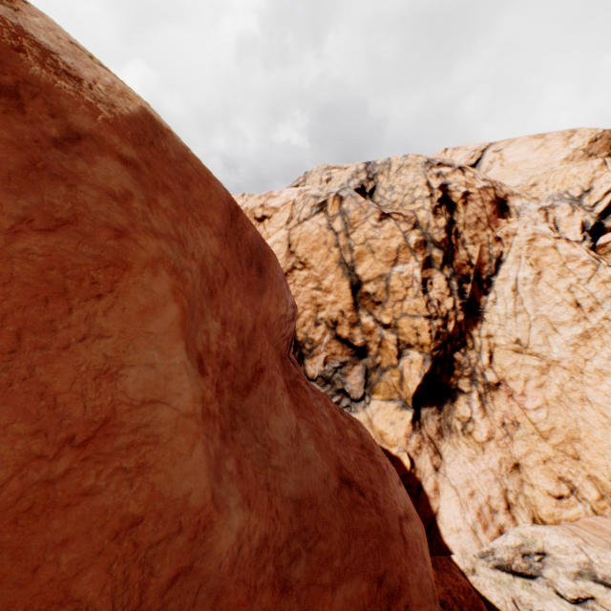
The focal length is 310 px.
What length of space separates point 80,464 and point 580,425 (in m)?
23.5

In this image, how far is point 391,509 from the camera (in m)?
3.95

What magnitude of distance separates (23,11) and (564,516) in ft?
76.4

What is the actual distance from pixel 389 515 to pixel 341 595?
1394 millimetres

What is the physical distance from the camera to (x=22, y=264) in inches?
45.5

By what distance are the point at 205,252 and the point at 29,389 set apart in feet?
4.35

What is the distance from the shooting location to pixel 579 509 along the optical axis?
50.3 ft

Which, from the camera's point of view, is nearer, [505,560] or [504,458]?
[505,560]

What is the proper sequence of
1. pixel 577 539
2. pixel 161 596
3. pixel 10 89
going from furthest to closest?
pixel 577 539 > pixel 161 596 > pixel 10 89

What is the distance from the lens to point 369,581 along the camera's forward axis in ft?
9.15

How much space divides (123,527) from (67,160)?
1.69 m

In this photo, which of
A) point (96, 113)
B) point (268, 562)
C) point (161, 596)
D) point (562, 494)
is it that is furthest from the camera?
point (562, 494)

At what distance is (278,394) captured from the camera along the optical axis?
10.3 feet

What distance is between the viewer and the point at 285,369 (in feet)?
13.2

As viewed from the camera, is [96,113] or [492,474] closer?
[96,113]

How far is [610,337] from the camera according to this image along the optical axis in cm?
1864

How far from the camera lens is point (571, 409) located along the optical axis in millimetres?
17484

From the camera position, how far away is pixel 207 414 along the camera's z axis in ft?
6.31

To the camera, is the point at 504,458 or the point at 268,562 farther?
the point at 504,458

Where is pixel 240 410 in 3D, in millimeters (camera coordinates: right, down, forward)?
(-552, 883, 2580)

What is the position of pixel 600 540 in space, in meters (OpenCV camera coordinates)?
(11.98, 9.57, 12.43)

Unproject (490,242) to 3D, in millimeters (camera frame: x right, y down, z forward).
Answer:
(12717, -4371, 21031)

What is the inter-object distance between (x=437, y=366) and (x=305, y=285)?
10099mm
